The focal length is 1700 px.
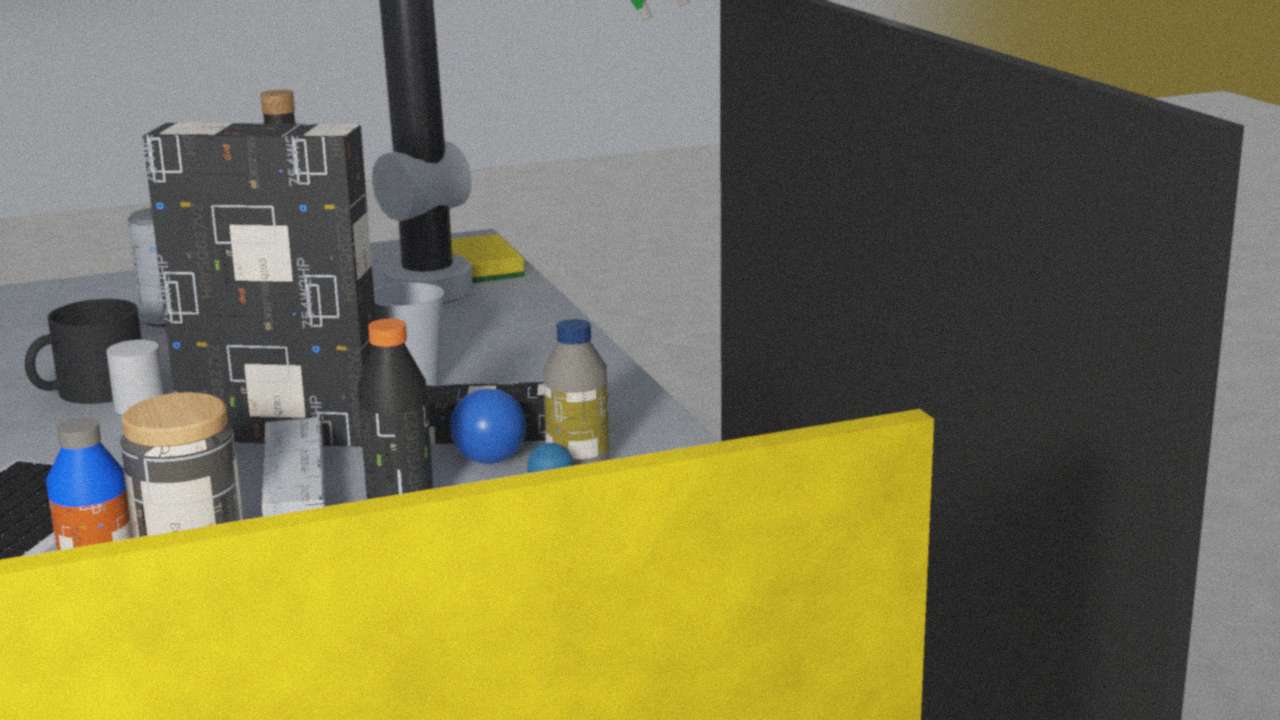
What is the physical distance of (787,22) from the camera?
6.741 feet

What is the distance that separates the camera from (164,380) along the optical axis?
1.716 metres

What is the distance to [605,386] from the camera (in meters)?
1.470

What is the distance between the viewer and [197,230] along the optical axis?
4.893 ft

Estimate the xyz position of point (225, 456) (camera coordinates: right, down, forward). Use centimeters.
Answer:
(-31.5, 7.3, 128.8)

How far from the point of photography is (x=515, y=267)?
6.604 feet

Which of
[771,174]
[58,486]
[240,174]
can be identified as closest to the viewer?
[58,486]

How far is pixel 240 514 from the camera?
4.332 ft

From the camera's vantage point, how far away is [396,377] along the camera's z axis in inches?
53.25

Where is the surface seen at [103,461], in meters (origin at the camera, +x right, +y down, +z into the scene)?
(-0.398, 0.075, 1.257)

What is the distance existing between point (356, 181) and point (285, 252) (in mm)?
88

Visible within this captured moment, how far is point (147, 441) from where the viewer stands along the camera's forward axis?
125.9cm

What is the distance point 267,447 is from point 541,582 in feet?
1.416

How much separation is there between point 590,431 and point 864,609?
0.347 metres

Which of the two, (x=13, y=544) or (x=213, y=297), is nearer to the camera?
(x=13, y=544)

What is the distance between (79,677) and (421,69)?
98.3cm

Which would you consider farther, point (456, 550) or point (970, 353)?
point (970, 353)

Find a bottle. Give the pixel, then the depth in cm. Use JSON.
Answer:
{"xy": [86, 489], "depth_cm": 124.5}

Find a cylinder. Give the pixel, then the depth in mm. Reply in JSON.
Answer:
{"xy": [134, 373], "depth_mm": 1615}
